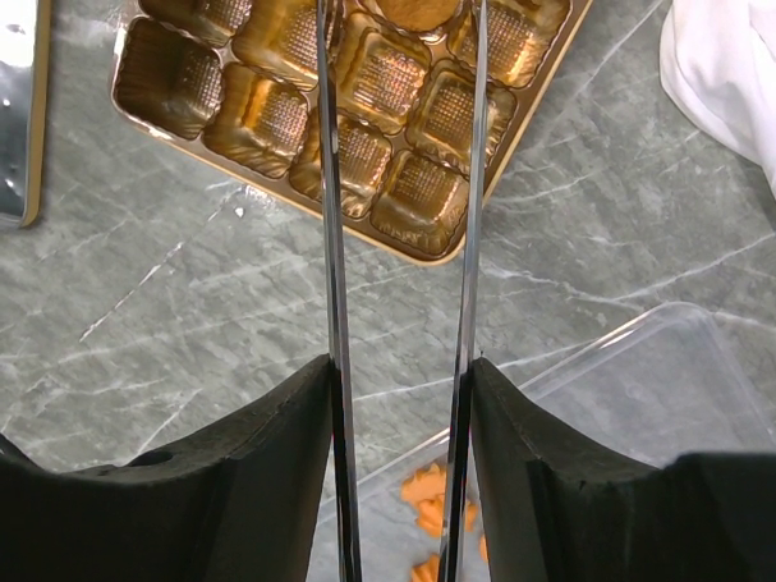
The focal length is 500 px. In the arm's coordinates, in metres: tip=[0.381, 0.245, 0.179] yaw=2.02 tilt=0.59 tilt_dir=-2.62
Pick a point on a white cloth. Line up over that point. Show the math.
White cloth: at (737, 58)
Where the gripper would land: (425, 258)
Gap right in the image ≈ 0.150 m
Gap up in the image ≈ 0.104 m
Image right, in the arm's axes = (cos(yaw), sin(yaw)) = (cos(2.02), sin(2.02)) = (-0.434, 0.901)
Image up, in the arm's axes = (-sin(yaw), cos(yaw)) = (-0.901, -0.434)
Move = gap right * image right + gap up * image up = 0.150 * (-0.434, 0.901) + 0.104 * (-0.901, -0.434) = (-0.159, 0.090) m
Target = tip + move = (0.381, 0.245) + (-0.159, 0.090) = (0.222, 0.335) m
Distance to move = sqrt((-0.159)^2 + 0.090^2) = 0.183 m
Lined up already (within 0.02 m)? 0.183 >= 0.02, so no
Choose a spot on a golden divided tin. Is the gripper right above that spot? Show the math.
Golden divided tin: at (217, 76)
Where the gripper would land: (425, 258)
Gap right in the image ≈ -0.103 m
Gap up in the image ≈ 0.100 m
Image right, in the arm's axes = (cos(yaw), sin(yaw)) = (cos(2.02), sin(2.02)) = (-0.434, 0.901)
Image up, in the arm's axes = (-sin(yaw), cos(yaw)) = (-0.901, -0.434)
Move = gap right * image right + gap up * image up = -0.103 * (-0.434, 0.901) + 0.100 * (-0.901, -0.434) = (-0.045, -0.136) m
Target = tip + move = (0.381, 0.245) + (-0.045, -0.136) = (0.336, 0.109) m
Distance to move = sqrt((-0.045)^2 + (-0.136)^2) = 0.143 m
Lined up (within 0.02 m)? 0.143 >= 0.02, so no
